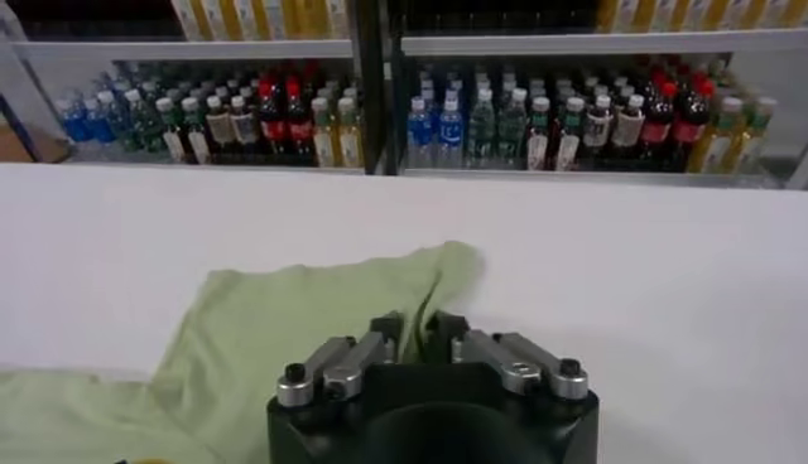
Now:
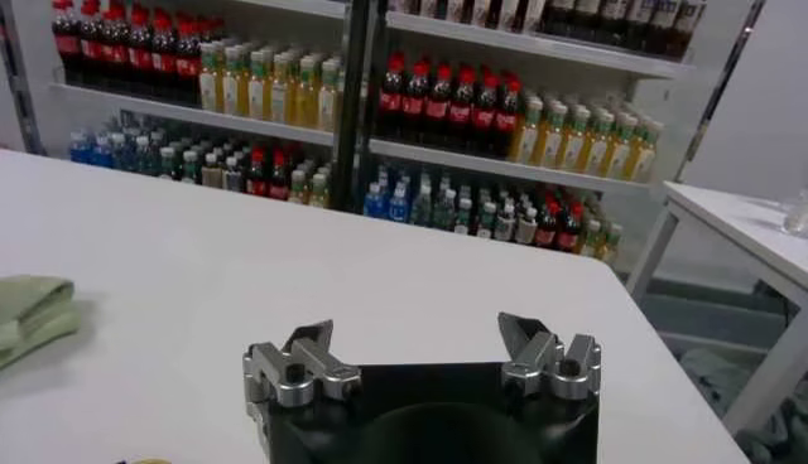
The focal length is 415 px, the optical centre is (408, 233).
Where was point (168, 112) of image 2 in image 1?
[147, 53]
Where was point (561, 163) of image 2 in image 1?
[682, 19]
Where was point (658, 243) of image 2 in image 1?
out of view
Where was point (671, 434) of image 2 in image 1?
out of view
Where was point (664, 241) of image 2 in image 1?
out of view
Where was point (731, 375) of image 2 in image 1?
out of view
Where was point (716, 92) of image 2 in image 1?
out of view
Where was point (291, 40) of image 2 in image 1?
out of view
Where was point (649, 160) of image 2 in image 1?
out of view
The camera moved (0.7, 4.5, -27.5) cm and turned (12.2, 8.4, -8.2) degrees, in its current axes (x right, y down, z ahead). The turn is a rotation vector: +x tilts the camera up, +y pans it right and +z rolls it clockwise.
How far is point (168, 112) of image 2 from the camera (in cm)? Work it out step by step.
Same point in image 1: (147, 53)
Lens distortion: small
Without the rotation = (147, 53) rotated by (-12.2, -8.4, 8.2) degrees = (103, 98)
Parallax in x = 103 - 168 = -65 px
Pixels from centre = 103 - 408 = -305 px
Depth = (focal length * move right - pixels from centre * move ahead) / parallax = (415 * 0.7 - (-305) * (-27.5)) / (-65) = (290.5 - 8387.5) / (-65) = -8097 / (-65) = 124.6 cm
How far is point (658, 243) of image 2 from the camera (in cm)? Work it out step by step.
Same point in image 1: out of view, so can't triangulate
Depth by eye ≈ 113.8 cm
